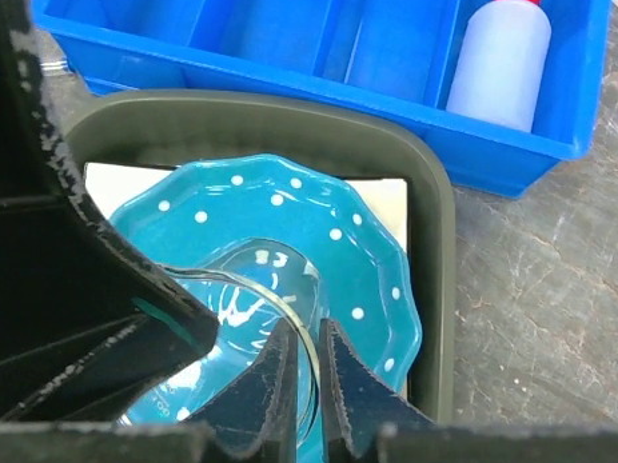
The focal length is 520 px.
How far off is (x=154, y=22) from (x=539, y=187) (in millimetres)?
321

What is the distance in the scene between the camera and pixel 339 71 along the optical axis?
404 mm

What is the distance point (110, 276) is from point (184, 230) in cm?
21.9

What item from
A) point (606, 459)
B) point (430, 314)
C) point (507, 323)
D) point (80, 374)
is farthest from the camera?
point (507, 323)

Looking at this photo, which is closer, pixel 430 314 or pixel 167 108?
pixel 430 314

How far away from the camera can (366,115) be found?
32.8cm

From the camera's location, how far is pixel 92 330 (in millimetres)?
112

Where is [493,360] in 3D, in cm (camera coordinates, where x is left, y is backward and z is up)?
(-12.7, -35.2, -8.9)

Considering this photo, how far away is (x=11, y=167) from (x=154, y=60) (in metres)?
0.27

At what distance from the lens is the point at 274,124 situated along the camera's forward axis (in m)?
0.35

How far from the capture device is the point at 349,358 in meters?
0.11

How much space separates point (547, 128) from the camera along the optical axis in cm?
34.3

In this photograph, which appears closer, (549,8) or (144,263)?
(144,263)

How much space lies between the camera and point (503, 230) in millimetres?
379

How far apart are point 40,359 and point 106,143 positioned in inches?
10.64

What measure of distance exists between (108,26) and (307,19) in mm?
150

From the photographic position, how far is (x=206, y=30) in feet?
1.21

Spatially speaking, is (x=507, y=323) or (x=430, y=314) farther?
(x=507, y=323)

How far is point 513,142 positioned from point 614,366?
18.0cm

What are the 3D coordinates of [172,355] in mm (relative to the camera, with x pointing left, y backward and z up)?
(37, -140, -34)

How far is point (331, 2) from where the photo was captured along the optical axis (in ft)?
1.18

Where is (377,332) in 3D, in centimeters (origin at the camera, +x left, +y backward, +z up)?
(-3.9, -29.8, -5.9)

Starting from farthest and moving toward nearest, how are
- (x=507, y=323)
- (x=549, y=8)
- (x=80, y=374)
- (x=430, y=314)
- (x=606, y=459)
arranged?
(x=549, y=8), (x=507, y=323), (x=430, y=314), (x=80, y=374), (x=606, y=459)
